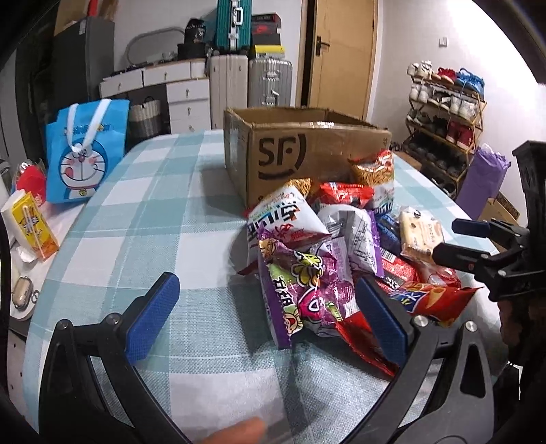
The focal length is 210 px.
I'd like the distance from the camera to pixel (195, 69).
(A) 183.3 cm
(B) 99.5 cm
A

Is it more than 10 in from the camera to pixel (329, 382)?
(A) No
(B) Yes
A

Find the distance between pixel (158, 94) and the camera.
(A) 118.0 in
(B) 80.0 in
B

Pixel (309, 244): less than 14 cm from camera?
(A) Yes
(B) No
B

